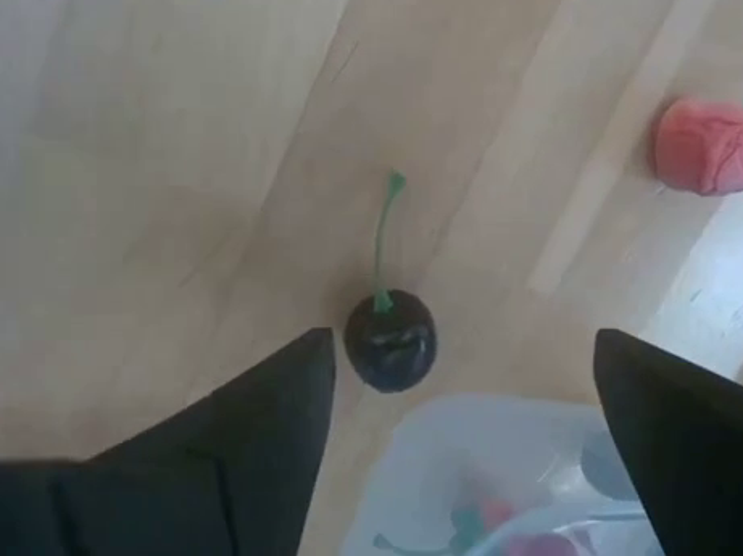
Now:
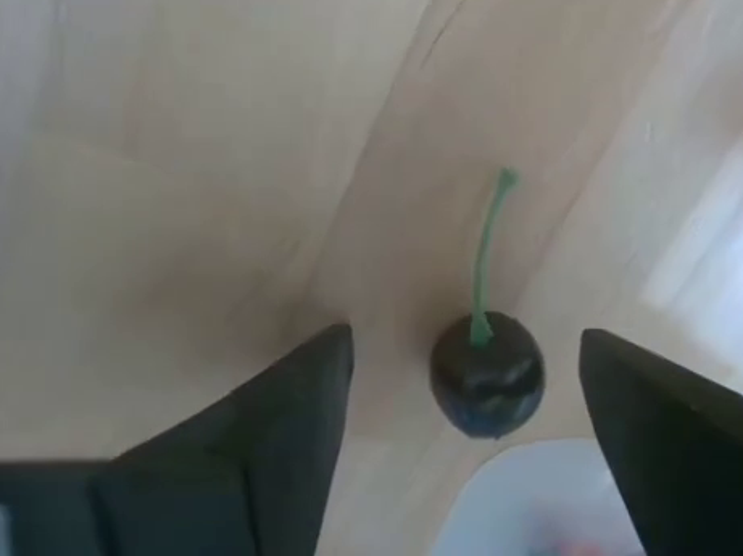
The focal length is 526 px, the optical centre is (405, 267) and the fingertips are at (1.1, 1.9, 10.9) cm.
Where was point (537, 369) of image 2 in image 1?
[433, 334]
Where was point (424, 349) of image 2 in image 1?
[342, 320]
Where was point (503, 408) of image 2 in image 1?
[402, 362]
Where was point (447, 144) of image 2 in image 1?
[352, 156]
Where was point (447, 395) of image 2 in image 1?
[359, 357]
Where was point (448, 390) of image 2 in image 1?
[361, 350]
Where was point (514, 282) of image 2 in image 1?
[415, 268]
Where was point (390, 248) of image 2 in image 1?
[310, 237]
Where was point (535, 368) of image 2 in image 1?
[432, 333]
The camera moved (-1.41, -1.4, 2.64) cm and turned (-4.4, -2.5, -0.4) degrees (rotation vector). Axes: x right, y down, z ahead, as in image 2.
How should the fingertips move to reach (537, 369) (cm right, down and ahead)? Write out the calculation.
In image 1: (433, 334)
Lens distortion: small
Corrected for the turn = (433, 334) rotated by (4.4, 2.5, 0.4) degrees = (455, 294)
Disparity in x = 455 - 537 = -82 px
Pixels from centre = 455 - 405 = 50 px
Depth = (focal length * move right - pixels from centre * move ahead) / disparity = (526 * (-1.41) - 50 * 2.64) / (-82) = (-741.66 - 132) / (-82) = -873.66 / (-82) = 10.7 cm
Right of the camera = (x - centre x) * depth / focal length = (537 - 405) * 10.7 / 526 = 2.7 cm
Down from the camera = (y - centre y) * depth / focal length = (369 - 267) * 10.7 / 526 = 2.1 cm
Offset = (right, down, depth) - fingertips = (2.7, 2.1, 10.7) - (1.1, 1.9, 10.9) = (1.6, 0.2, -0.2) cm
Is that point where the fingertips would close? yes
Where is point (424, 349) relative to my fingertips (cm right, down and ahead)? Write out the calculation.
In image 1: (342, 320)
Lens distortion: small
Corrected for the turn = (342, 320) rotated by (4.4, 2.5, 0.4) degrees = (365, 279)
Disparity in y = 279 - 349 = -70 px
Pixels from centre = 279 - 267 = 12 px
Depth = (focal length * move down - pixels from centre * move ahead) / disparity = (526 * (-1.4) - 12 * 2.64) / (-70) = (-736.4 - 31.68) / (-70) = -768.08 / (-70) = 11.0 cm
Right of the camera = (x - centre x) * depth / focal length = (424 - 405) * 11.0 / 526 = 0.4 cm
Down from the camera = (y - centre y) * depth / focal length = (349 - 267) * 11.0 / 526 = 1.7 cm
Offset = (right, down, depth) - fingertips = (0.4, 1.7, 11.0) - (1.1, 1.9, 10.9) = (-0.7, -0.2, 0.1) cm
Is that point where the fingertips would close? yes
